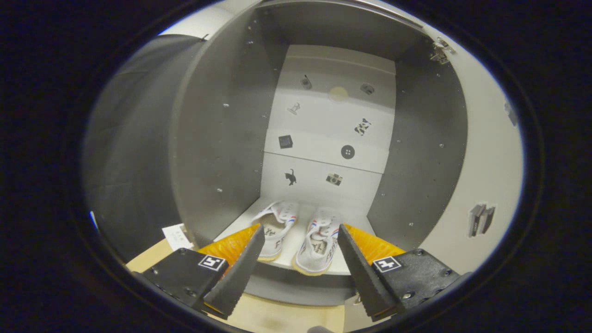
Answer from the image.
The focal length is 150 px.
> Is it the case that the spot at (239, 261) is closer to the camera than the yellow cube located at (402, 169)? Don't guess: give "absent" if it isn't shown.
absent
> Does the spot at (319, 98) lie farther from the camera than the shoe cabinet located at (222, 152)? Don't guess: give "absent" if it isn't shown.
yes
